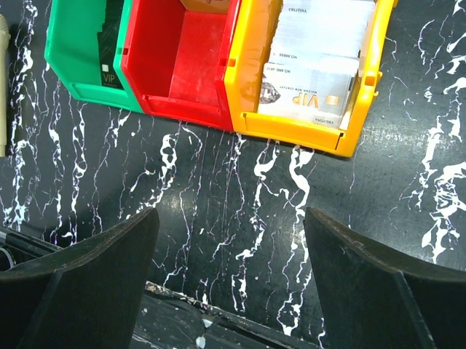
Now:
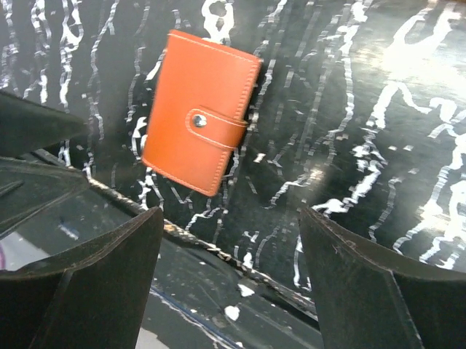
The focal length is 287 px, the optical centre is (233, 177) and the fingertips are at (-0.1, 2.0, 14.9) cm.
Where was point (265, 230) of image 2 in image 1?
[212, 276]
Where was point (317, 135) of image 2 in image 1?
[230, 214]
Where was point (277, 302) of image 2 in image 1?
[228, 327]
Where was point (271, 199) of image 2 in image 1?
[212, 255]
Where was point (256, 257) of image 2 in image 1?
[209, 295]
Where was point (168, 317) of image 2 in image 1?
out of view
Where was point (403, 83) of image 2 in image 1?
[264, 182]
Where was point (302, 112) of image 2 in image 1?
[220, 202]
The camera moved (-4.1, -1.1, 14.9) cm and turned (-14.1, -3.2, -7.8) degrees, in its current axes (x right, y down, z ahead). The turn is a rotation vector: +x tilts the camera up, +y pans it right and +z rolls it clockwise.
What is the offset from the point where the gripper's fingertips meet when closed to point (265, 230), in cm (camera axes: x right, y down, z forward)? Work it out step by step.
In image 1: (212, 276)
Lens distortion: small
Corrected for the turn = (212, 276) rotated by (14.1, 3.2, 7.8) degrees = (221, 199)
Parallax in x = 221 − 265 = -44 px
Pixels from centre = 221 − 233 = -12 px
Depth = (focal length × move right − pixels from centre × move ahead) / parallax = (287 × (-4.1) − (-12) × 14.9) / (-44) = (-1176.7 − (-178.8)) / (-44) = -997.9 / (-44) = 22.7 cm
Right of the camera = (x − centre x) × depth / focal length = (265 − 233) × 22.7 / 287 = 2.5 cm
Down from the camera = (y − centre y) × depth / focal length = (230 − 177) × 22.7 / 287 = 4.2 cm
From the fingertips = (right, down, depth) − fingertips = (2.5, 4.2, 22.7) − (-0.1, 2.0, 14.9) = (2.6, 2.2, 7.8) cm
Between the fingers? no
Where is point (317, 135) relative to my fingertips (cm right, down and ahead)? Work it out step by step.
In image 1: (230, 214)
Lens distortion: small
Corrected for the turn = (230, 214) rotated by (14.1, 3.2, 7.8) degrees = (246, 144)
Parallax in x = 246 − 317 = -71 px
Pixels from centre = 246 − 233 = 13 px
Depth = (focal length × move right − pixels from centre × move ahead) / parallax = (287 × (-4.1) − 13 × 14.9) / (-71) = (-1176.7 − 193.7) / (-71) = -1370.4 / (-71) = 19.3 cm
Right of the camera = (x − centre x) × depth / focal length = (317 − 233) × 19.3 / 287 = 5.6 cm
Down from the camera = (y − centre y) × depth / focal length = (135 − 177) × 19.3 / 287 = -2.8 cm
From the fingertips = (right, down, depth) − fingertips = (5.6, -2.8, 19.3) − (-0.1, 2.0, 14.9) = (5.7, -4.8, 4.4) cm
Between the fingers? no
